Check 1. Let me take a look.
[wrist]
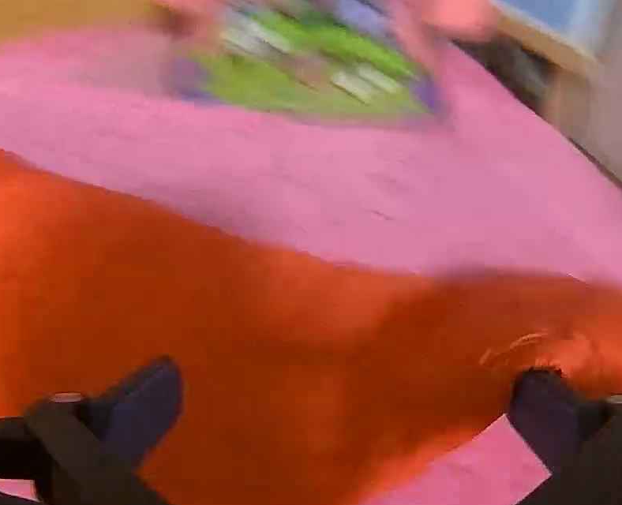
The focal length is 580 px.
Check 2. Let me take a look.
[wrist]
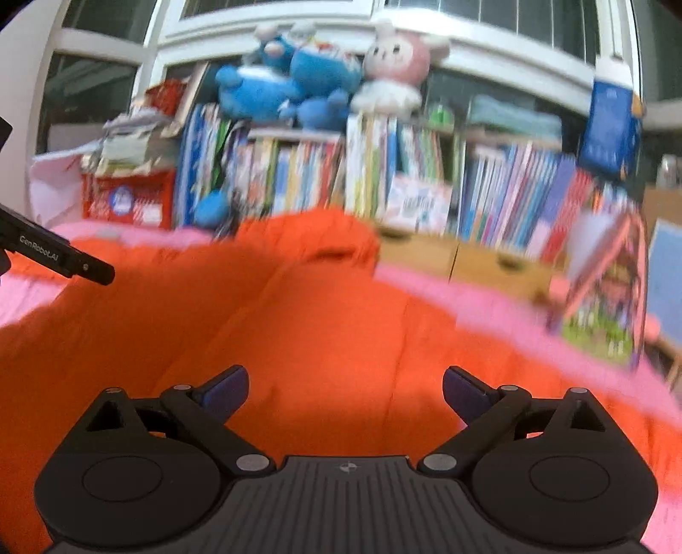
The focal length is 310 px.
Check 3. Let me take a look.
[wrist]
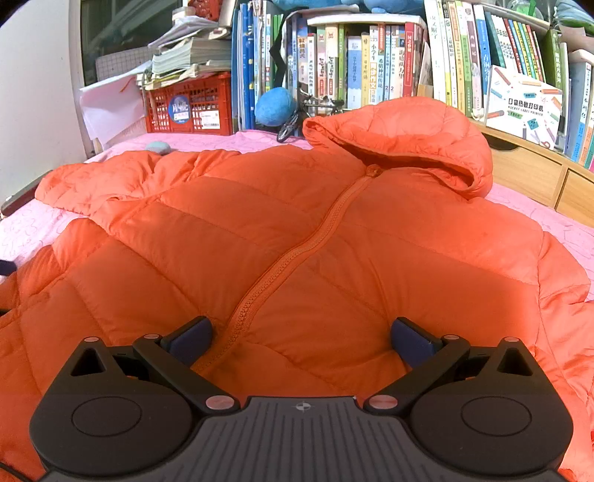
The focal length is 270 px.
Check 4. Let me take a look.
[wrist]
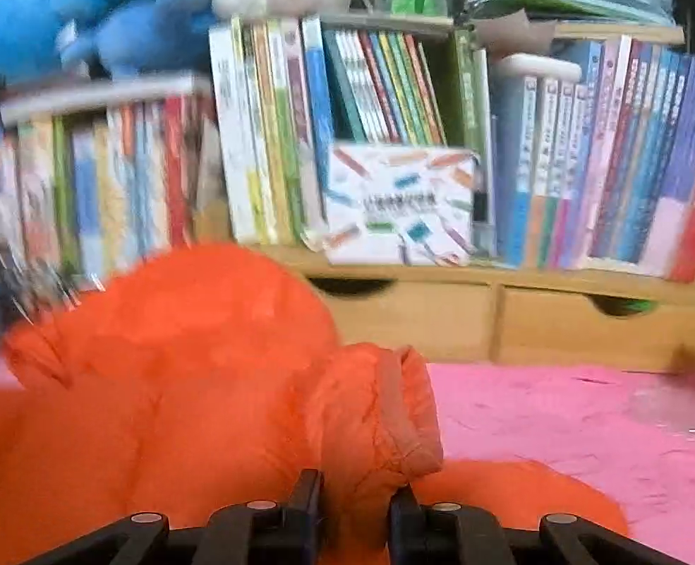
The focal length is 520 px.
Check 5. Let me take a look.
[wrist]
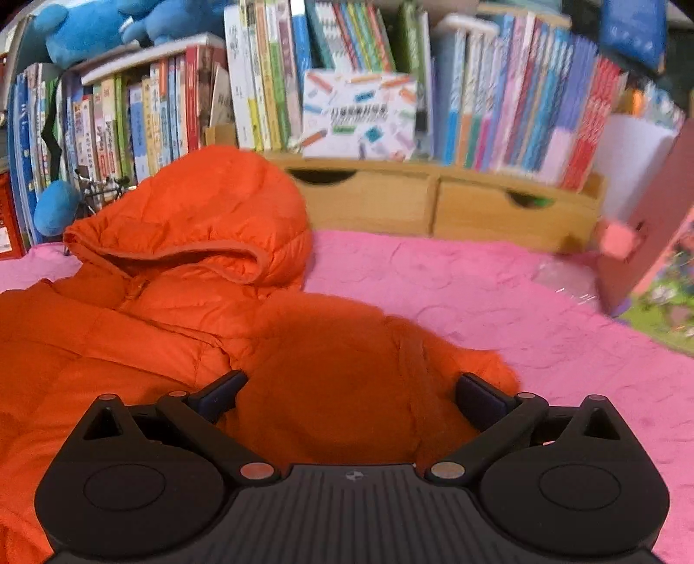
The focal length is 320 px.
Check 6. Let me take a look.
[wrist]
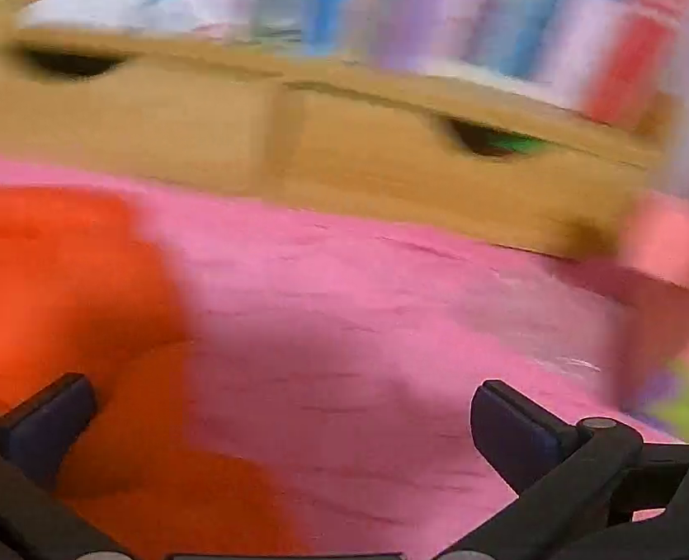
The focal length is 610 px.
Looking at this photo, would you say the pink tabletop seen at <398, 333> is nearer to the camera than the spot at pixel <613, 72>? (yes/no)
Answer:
yes
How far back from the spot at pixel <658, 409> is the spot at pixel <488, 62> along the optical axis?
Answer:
Just about 4.1 inches.
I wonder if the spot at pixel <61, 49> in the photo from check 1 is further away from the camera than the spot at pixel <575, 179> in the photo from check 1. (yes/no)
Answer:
yes
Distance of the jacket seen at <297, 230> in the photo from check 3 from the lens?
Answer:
Roughly 7.9 inches.
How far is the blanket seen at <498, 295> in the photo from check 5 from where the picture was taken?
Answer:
It's about 10.9 inches away.
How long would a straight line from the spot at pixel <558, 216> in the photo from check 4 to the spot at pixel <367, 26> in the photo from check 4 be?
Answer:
roughly 9.3 inches
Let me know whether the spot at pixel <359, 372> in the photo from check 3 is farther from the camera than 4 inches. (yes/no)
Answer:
yes
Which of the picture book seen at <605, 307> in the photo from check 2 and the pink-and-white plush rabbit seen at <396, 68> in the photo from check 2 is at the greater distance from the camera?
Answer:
It would be the pink-and-white plush rabbit.
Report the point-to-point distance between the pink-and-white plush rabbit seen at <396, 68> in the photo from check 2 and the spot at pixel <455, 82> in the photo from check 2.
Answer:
Close to 7.1 inches.
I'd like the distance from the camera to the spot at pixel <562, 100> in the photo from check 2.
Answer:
Around 21.7 inches.
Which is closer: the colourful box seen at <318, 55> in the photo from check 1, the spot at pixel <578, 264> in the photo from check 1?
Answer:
The spot at pixel <578, 264> in the photo from check 1 is nearer.
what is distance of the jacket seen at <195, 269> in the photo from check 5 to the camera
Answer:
Approximately 8.1 inches.
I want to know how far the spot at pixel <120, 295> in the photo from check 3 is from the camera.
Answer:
Roughly 5.8 inches from the viewpoint.
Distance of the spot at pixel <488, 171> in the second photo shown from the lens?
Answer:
Looks like 20.8 inches.
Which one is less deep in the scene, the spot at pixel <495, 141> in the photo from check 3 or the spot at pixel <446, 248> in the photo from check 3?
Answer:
The spot at pixel <446, 248> in the photo from check 3, it seems.
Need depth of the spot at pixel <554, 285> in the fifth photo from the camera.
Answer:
Approximately 11.5 inches.
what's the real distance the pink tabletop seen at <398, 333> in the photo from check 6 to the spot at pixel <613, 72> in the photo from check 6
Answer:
Looks like 9.2 inches.
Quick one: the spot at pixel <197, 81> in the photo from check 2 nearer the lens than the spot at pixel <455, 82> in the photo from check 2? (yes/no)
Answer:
yes
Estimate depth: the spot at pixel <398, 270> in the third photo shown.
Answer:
Somewhere near 6.4 inches.
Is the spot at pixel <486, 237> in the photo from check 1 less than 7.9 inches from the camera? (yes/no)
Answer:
no
